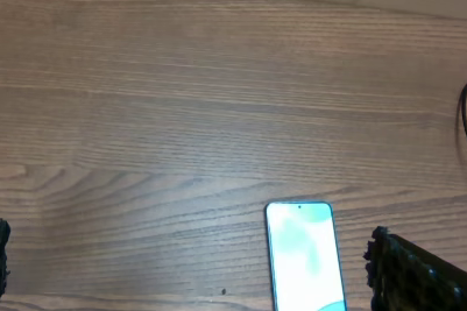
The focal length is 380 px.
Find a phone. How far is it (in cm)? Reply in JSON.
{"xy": [303, 244], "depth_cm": 40.2}
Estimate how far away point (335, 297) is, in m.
0.389
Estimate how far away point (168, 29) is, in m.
0.475
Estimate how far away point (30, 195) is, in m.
0.386
